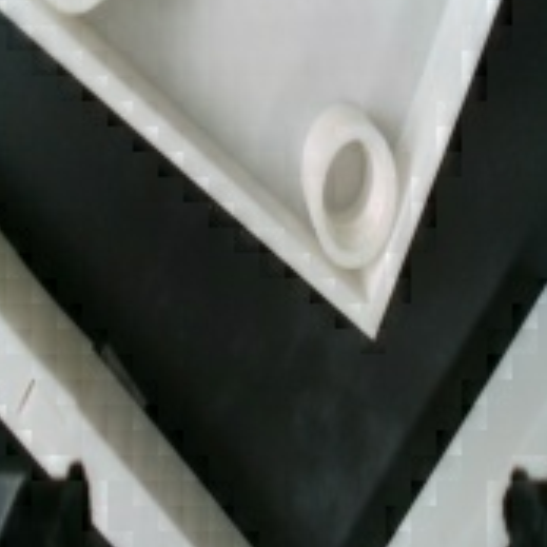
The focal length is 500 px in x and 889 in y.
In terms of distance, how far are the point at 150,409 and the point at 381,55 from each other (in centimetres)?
13.4

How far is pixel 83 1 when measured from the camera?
6.51 inches

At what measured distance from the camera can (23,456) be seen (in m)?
0.226

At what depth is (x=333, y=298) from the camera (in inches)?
7.68

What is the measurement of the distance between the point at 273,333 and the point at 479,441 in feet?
0.325

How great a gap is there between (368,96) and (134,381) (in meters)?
0.125

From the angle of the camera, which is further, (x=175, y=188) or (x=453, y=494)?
(x=453, y=494)

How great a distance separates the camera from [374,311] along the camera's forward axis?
0.196 meters

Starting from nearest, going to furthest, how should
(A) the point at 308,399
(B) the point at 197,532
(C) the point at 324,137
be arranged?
1. (C) the point at 324,137
2. (B) the point at 197,532
3. (A) the point at 308,399

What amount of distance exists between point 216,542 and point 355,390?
0.075 metres

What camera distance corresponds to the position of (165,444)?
22.7 cm

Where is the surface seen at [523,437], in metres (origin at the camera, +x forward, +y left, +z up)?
(0.222, -0.109, -0.040)

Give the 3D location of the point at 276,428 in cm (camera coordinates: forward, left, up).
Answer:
(23.7, -0.1, -4.1)

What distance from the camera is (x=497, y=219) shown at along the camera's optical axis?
0.751 feet

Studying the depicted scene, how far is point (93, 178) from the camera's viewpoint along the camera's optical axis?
0.673 ft

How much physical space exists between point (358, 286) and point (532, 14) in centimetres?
10.1

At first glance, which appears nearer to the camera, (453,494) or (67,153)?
(67,153)

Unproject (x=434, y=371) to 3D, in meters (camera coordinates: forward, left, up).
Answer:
(0.241, -0.077, -0.026)

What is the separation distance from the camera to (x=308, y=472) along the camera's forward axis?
0.244 meters

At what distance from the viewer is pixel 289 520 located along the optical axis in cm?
24.8

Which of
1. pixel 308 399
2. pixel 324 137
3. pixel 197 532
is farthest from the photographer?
pixel 308 399

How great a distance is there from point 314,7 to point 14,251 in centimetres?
13.6
